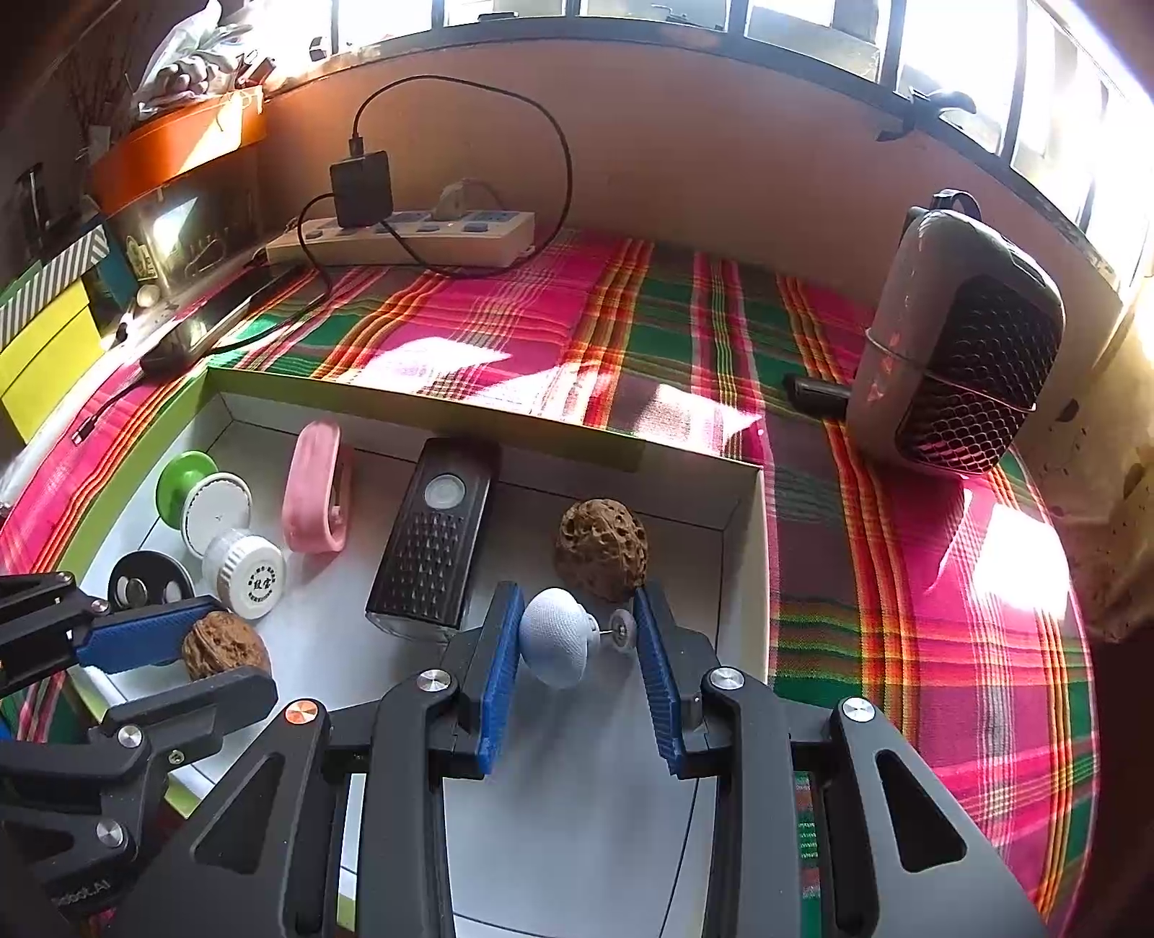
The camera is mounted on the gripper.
From the image, the width of the walnut at (603, 548) is estimated at three centimetres.
Of the walnut at (603, 548) and the power strip, the more remote from the camera is the power strip.
The walnut at (603, 548) lies at a distance from the power strip at (482, 239) of about twenty-six centimetres.
